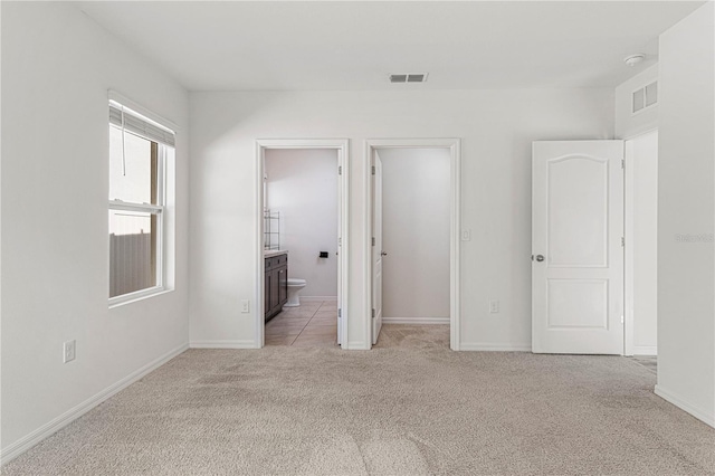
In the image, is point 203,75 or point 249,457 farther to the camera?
point 203,75

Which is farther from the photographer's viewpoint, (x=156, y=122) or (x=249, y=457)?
(x=156, y=122)

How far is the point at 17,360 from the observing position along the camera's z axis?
2.21m

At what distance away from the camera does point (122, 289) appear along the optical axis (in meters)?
3.29

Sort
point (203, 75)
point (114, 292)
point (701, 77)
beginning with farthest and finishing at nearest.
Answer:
point (203, 75), point (114, 292), point (701, 77)

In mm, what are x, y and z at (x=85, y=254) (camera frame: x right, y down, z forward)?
(-1691, 101, 2732)

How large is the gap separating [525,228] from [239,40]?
9.68 ft

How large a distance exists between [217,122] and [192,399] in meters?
2.59

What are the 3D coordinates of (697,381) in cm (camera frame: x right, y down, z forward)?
(206, 87, 266)

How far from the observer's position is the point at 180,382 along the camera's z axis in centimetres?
325

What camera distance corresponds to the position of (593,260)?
4004mm

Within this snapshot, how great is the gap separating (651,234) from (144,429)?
4346mm

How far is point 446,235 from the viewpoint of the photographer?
5520mm

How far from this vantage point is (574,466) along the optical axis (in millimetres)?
2074

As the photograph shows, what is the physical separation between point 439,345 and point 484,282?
77 cm

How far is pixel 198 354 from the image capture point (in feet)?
13.2

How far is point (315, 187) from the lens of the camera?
7.42 m

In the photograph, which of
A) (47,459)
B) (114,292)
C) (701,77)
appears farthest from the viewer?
(114,292)

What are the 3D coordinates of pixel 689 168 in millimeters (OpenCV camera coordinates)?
(2075, -436, 2744)

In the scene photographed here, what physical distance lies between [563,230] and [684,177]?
128cm

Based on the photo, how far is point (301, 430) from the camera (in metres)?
2.45

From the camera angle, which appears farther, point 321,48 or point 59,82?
point 321,48

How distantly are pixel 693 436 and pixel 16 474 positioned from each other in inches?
135
